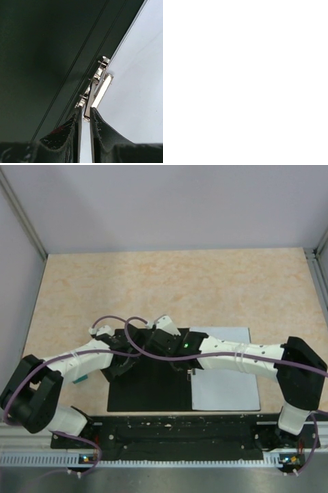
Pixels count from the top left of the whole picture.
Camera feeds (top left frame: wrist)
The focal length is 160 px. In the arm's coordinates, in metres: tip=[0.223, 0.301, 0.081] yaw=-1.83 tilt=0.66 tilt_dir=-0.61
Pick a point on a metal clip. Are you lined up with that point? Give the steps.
Metal clip: pixel (97, 84)
Where the gripper would land if lowered straight down: (73, 90)
Error right in the image ≈ 0.032 m
Error up in the image ≈ 0.007 m
Image right, in the arm's axes = (cos(yaw), sin(yaw)) = (cos(-1.83), sin(-1.83)) = (-0.256, -0.967)
Image up, in the arm's axes = (-sin(yaw), cos(yaw)) = (0.967, -0.256)
Move = error right × image right + error up × image up = 0.032 × (-0.256, -0.967) + 0.007 × (0.967, -0.256) = (-0.001, -0.033) m
New position = tip + move = (0.223, 0.301) + (-0.001, -0.033) = (0.222, 0.268) m
Distance to move = √((-0.001)² + (-0.033)²) = 0.033 m
Lined up (within 0.02 m)? 0.033 ≥ 0.02, so no
